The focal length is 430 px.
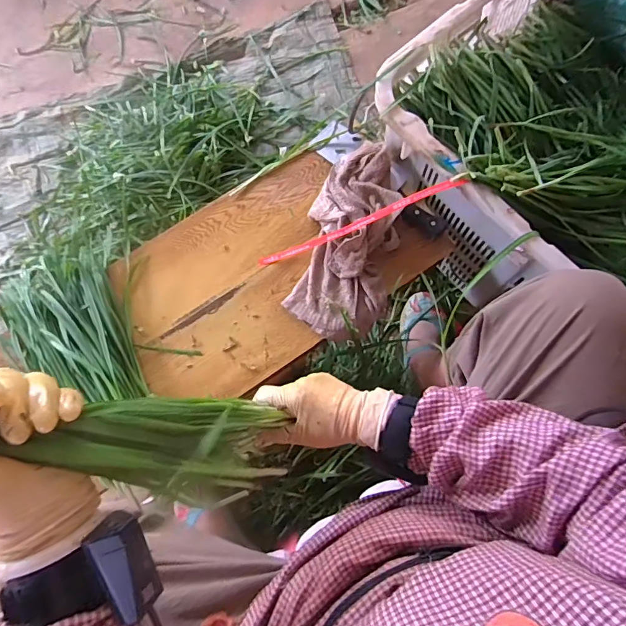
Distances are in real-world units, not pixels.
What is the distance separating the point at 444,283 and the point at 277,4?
0.869 meters

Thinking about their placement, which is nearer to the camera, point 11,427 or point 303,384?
point 11,427

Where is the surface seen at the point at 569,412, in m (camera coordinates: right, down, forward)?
(0.273, 0.105, 0.451)

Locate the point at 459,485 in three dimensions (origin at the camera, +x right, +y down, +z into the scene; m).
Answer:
(0.137, 0.162, 0.397)

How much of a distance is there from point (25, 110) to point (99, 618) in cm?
120.1

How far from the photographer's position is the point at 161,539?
1.600ft

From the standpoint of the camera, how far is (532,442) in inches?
14.37

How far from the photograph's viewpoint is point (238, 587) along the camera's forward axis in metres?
0.449

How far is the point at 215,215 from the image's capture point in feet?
2.363

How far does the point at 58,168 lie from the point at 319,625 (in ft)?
3.550

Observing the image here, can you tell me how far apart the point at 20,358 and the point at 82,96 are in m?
0.747

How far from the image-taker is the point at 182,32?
1.135m

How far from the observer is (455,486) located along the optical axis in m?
0.404

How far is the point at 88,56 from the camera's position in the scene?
1.116 metres

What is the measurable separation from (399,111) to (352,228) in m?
0.179

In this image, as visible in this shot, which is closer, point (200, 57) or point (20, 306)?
point (20, 306)

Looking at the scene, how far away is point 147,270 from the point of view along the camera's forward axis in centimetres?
69.6

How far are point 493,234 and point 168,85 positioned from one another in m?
0.878

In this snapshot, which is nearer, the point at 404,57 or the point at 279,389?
the point at 279,389

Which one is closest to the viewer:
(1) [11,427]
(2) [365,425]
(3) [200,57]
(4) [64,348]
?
(1) [11,427]

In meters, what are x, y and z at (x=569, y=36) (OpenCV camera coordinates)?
(0.455, -0.489, 0.767)

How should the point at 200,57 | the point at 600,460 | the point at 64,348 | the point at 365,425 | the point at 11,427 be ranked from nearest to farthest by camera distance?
the point at 11,427 < the point at 600,460 < the point at 365,425 < the point at 64,348 < the point at 200,57

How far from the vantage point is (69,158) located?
1.017 m
